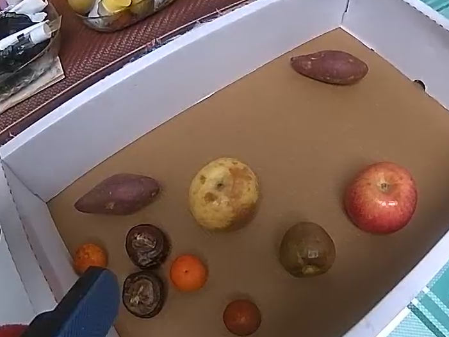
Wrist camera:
Input: Left or right: which way does the yellow apple near column 225, row 188 travel to reach the sweet potato near column 328, row 66 in this shot?
Output: right
Input: Is the yellow apple near column 225, row 188 too wide to fit in a gripper that opens to 0.1 metres? True or false?
Output: false
Input: In the photo, is the yellow apple near column 225, row 188 further right or further left than the red apple near column 381, row 196?
Output: left
Input: Considering the gripper fingers open to 0.05 metres, is the red apple near column 381, row 196 narrow enough to fit between them? True or false?
Output: false
Input: vertically in the picture, does the sweet potato near column 328, row 66 go down or up to reach the yellow apple near column 225, row 188?
Output: down
Input: Regarding the picture, is the red apple near column 381, row 196 down or up from the sweet potato near column 328, row 66?
Output: down
